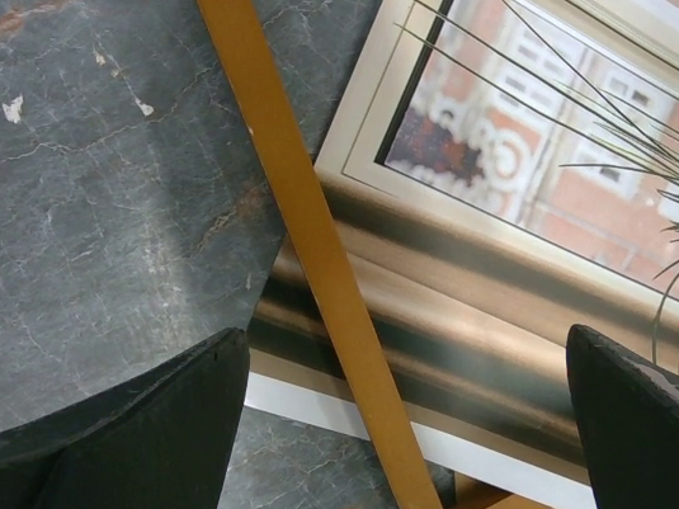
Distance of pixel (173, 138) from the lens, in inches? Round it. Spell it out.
ten inches

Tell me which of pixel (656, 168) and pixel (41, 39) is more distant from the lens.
pixel (656, 168)

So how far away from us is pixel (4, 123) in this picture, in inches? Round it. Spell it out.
nine inches

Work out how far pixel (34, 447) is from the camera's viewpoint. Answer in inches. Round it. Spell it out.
three inches

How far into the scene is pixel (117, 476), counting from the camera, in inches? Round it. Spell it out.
three inches

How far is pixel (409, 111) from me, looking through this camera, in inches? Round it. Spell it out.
ten inches

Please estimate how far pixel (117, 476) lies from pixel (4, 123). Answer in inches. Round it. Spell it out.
eight inches

